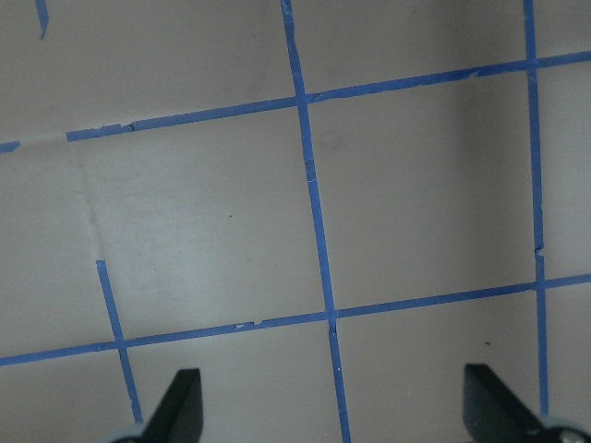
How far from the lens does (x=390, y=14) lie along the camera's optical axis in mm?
424

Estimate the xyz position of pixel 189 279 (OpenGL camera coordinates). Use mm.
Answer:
(-121, -65, -482)

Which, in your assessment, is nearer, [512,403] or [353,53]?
[512,403]

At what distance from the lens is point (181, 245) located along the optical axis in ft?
1.555

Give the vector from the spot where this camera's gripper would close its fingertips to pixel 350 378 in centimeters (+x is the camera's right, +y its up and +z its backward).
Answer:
(5.1, -12.8, -34.6)

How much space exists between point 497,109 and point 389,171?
0.414 ft

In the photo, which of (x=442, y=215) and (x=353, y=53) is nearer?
(x=353, y=53)

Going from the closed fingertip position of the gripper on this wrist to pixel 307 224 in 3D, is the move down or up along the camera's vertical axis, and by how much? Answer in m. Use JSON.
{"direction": "up", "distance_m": 0.054}

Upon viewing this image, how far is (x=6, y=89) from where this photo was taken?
44.0 cm

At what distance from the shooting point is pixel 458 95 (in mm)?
440

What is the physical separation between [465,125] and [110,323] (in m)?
0.449

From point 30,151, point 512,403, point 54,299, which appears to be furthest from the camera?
point 54,299

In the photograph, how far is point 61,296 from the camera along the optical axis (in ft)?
1.596

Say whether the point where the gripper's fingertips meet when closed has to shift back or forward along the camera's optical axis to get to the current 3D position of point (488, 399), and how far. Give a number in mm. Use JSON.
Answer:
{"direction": "back", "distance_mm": 36}

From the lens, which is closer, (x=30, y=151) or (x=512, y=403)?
(x=512, y=403)

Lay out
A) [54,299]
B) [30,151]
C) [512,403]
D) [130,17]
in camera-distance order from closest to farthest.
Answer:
[512,403]
[130,17]
[30,151]
[54,299]

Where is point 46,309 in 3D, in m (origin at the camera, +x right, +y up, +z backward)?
(-0.287, -0.101, -0.490)

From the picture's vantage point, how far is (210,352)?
19.67 inches

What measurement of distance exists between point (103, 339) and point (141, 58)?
0.315 metres

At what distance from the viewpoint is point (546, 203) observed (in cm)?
46.3

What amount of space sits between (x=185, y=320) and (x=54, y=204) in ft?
0.627

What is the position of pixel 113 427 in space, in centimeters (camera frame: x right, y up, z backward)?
(-22.4, -25.1, -52.1)

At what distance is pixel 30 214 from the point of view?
467 millimetres

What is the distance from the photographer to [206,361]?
0.502m

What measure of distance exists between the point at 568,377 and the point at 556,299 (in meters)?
0.103

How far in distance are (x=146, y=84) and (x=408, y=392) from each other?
45.3 cm

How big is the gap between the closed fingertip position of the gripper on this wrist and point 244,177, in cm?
32.3
